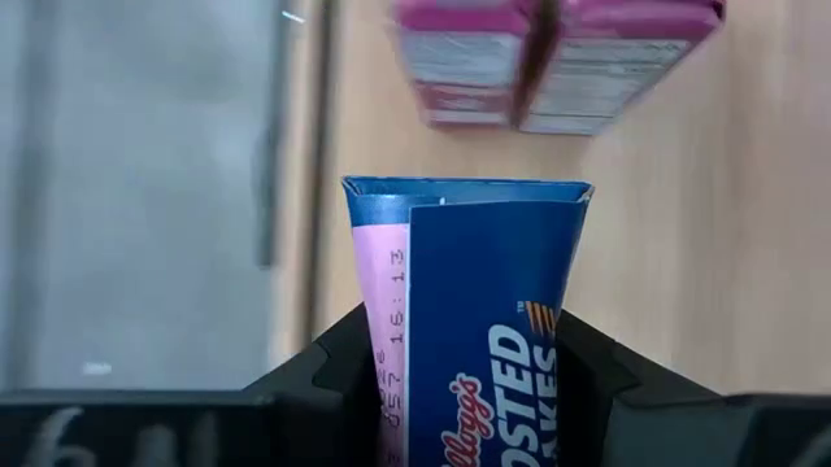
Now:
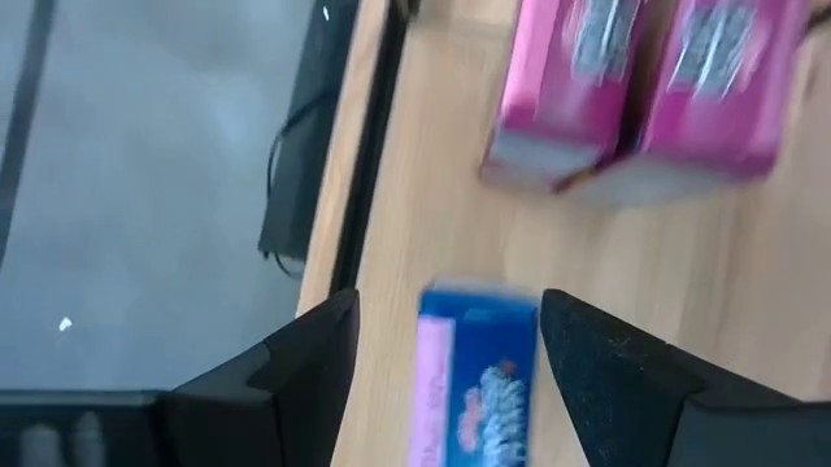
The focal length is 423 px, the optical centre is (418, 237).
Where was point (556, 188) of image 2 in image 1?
[512, 118]
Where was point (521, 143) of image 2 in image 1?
[430, 47]
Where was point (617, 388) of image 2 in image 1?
on the gripper
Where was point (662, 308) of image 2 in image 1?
[663, 243]
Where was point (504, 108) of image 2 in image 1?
[396, 3]
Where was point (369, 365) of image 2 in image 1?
hidden
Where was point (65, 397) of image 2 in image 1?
on the gripper
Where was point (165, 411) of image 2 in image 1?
on the gripper
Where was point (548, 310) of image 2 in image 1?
on the gripper
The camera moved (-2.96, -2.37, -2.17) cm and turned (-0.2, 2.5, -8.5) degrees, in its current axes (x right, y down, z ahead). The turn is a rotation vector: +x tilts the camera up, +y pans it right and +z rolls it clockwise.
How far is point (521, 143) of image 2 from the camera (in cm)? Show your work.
In image 1: (430, 47)
Lens distortion: small
Without the rotation = (430, 47) rotated by (0.2, -2.5, 8.5) degrees = (440, 48)
Parallax in y = 48 - 143 = -95 px
Pixels from centre = 48 - 237 = -189 px
Depth = (focal length · move down - pixels from centre · move ahead) / parallax = (423 · (-2.37) - (-189) · (-2.17)) / (-95) = (-1002.51 - 410.13) / (-95) = -1412.64 / (-95) = 14.9 cm
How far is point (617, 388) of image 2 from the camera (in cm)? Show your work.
In image 1: it moves with the camera, so can't triangulate
Depth by eye ≈ 7.4 cm
